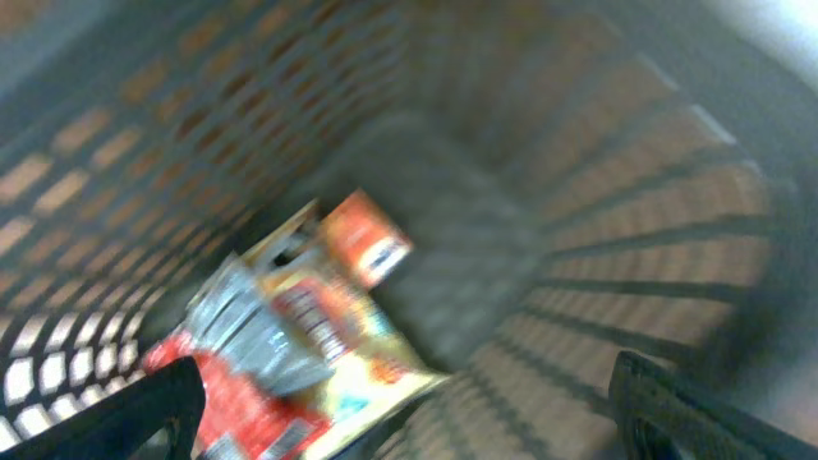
<question>Camera distance of the yellow chip bag at x=381, y=377?</question>
<answer>The distance between the lens and the yellow chip bag at x=381, y=377 is 33.7 cm.</answer>
<question>the red snack packet at x=253, y=427 less than 40 cm from the end effector fingertips
(yes/no)</question>
<answer>yes</answer>
<question>How far apart are the jaw tips and the snack bag at x=367, y=243?</question>
<answer>From the end effector fingertips to the snack bag at x=367, y=243 it is 27.9 cm.</answer>
<question>The yellow chip bag at x=381, y=377 is on the left or the right of the end effector?</question>
<answer>In the photo, the yellow chip bag at x=381, y=377 is found to the left of the gripper.</answer>
